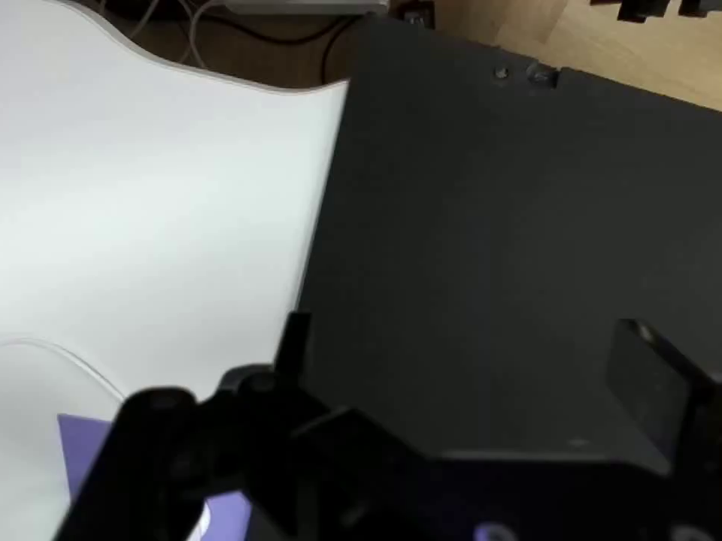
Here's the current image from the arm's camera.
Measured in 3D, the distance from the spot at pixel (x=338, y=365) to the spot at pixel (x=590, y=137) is 33 centimetres.
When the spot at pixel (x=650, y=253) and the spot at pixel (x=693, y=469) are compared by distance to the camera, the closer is the spot at pixel (x=693, y=469).
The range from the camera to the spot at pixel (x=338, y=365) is 60 centimetres.
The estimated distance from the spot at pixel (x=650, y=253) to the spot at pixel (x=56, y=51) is 56 centimetres.
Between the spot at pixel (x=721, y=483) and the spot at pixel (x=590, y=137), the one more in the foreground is the spot at pixel (x=721, y=483).
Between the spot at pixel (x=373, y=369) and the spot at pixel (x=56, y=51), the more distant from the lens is the spot at pixel (x=373, y=369).
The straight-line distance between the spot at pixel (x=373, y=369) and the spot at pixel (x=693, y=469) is 52 centimetres.
